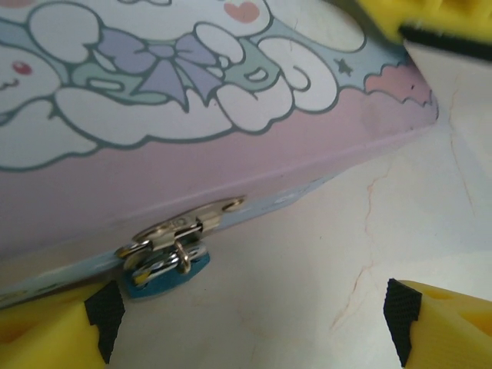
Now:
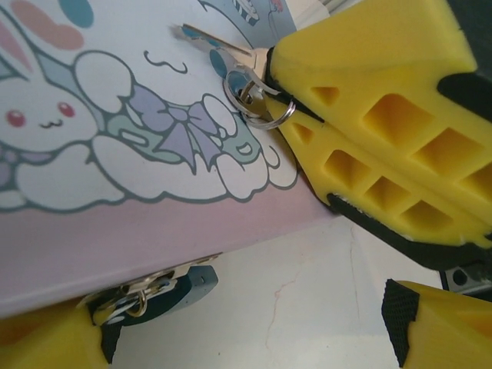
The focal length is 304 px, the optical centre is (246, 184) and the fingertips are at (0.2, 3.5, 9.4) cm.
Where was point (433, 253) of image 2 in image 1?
out of view
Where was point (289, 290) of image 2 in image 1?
[383, 184]
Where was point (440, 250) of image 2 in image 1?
out of view
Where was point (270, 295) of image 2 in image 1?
[362, 188]
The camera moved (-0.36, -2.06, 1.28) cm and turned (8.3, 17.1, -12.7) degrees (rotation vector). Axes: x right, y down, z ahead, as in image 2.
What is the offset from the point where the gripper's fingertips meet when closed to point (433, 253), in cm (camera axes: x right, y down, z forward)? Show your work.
In image 1: out of view, so can't triangulate
Depth by eye ≈ 7.9 cm
Right of the camera = (x − centre x) × depth / focal length = (433 − 246) × 7.9 / 304 = 4.9 cm
Down from the camera = (y − centre y) × depth / focal length = (253 − 184) × 7.9 / 304 = 1.8 cm
From the fingertips = (right, down, depth) − fingertips = (4.9, 1.8, 7.9) − (0.2, 3.5, 9.4) = (4.7, -1.7, -1.5) cm
Between the fingers? no
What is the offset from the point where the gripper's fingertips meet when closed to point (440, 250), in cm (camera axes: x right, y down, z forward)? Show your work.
In image 1: out of view, so can't triangulate
Depth by eye ≈ 7.8 cm
Right of the camera = (x − centre x) × depth / focal length = (440 − 246) × 7.8 / 304 = 5.0 cm
Down from the camera = (y − centre y) × depth / focal length = (250 − 184) × 7.8 / 304 = 1.7 cm
From the fingertips = (right, down, depth) − fingertips = (5.0, 1.7, 7.8) − (0.2, 3.5, 9.4) = (4.8, -1.8, -1.6) cm
Between the fingers? no
